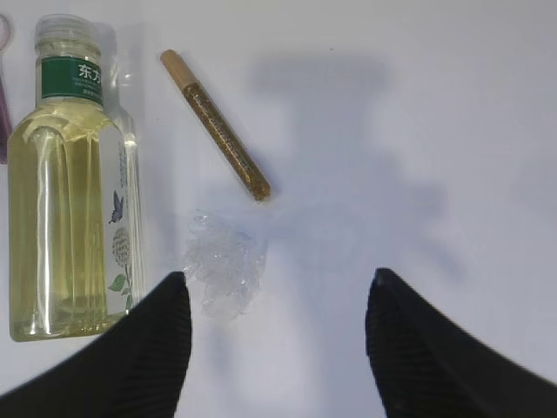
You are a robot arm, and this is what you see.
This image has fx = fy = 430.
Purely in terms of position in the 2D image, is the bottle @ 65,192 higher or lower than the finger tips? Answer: Higher.
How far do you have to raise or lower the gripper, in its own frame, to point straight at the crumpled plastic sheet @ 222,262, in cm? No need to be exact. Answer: Down: 9 cm.
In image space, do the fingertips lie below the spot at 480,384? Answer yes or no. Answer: No.
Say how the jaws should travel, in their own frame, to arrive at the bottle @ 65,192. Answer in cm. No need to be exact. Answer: Left: 12 cm, down: 3 cm, forward: 13 cm.
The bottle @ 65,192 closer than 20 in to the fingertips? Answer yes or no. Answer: Yes.
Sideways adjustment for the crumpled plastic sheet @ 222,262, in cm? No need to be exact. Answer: Left: 3 cm.
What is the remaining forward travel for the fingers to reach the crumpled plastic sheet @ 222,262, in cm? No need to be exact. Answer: 15 cm.
